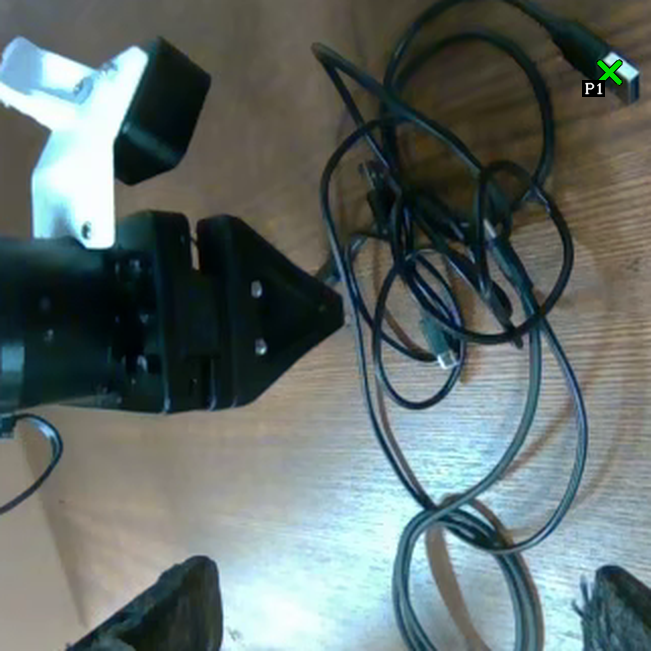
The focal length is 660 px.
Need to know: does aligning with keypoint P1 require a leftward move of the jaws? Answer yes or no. no
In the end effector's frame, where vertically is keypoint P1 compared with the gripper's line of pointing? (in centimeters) 6.6 cm up
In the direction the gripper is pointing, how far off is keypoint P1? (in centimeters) approximately 15.3 cm
